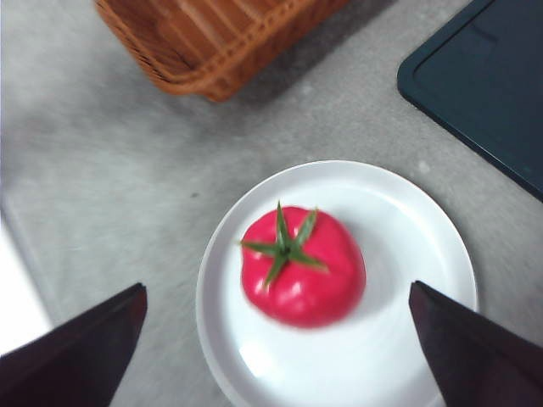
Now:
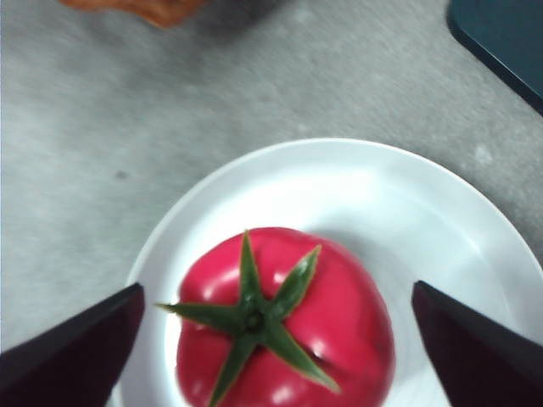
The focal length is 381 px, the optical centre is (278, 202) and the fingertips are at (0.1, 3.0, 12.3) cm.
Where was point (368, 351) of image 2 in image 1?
[346, 260]
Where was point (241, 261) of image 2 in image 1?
[277, 221]
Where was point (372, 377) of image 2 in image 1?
[349, 273]
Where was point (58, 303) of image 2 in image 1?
[156, 278]
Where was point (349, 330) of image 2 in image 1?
[334, 249]
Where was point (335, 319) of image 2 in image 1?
[329, 246]
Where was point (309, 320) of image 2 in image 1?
[315, 247]
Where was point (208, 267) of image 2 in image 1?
[258, 227]
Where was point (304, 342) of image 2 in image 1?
[312, 257]
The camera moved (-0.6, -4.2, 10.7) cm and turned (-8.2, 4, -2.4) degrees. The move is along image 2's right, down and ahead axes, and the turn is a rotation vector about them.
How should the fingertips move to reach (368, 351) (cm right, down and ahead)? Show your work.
Same point in image 1: (346, 260)
Lens distortion: small
Corrected for the turn = (346, 260) rotated by (8.2, -4, 2.4) degrees = (317, 207)
Parallax in y = 207 - 351 = -144 px
Pixels from centre = 207 - 202 = 5 px
Depth = (focal length * move down - pixels from centre * move ahead) / parallax = (381 * (-4.2) - 5 * 10.7) / (-144) = (-1600.2 - 53.5) / (-144) = -1653.7 / (-144) = 11.5 cm
Right of the camera = (x - centre x) * depth / focal length = (368 - 278) * 11.5 / 381 = 2.7 cm
Down from the camera = (y - centre y) * depth / focal length = (351 - 202) * 11.5 / 381 = 4.5 cm
From the fingertips = (right, down, depth) - fingertips = (2.7, 4.5, 11.5) - (0.1, 3.0, 12.3) = (2.6, 1.5, -0.8) cm
Between the fingers? maybe
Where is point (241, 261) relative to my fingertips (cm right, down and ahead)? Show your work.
Same point in image 1: (277, 221)
Lens distortion: small
Corrected for the turn = (277, 221) rotated by (8.2, -4, 2.4) degrees = (251, 166)
Parallax in y = 166 - 261 = -95 px
Pixels from centre = 166 - 202 = -36 px
Depth = (focal length * move down - pixels from centre * move ahead) / parallax = (381 * (-4.2) - (-36) * 10.7) / (-95) = (-1600.2 - (-385.2)) / (-95) = -1215 / (-95) = 12.8 cm
Right of the camera = (x - centre x) * depth / focal length = (241 - 278) * 12.8 / 381 = -1.2 cm
Down from the camera = (y - centre y) * depth / focal length = (261 - 202) * 12.8 / 381 = 2.0 cm
From the fingertips = (right, down, depth) - fingertips = (-1.2, 2.0, 12.8) - (0.1, 3.0, 12.3) = (-1.3, -1.0, 0.5) cm
Between the fingers? maybe
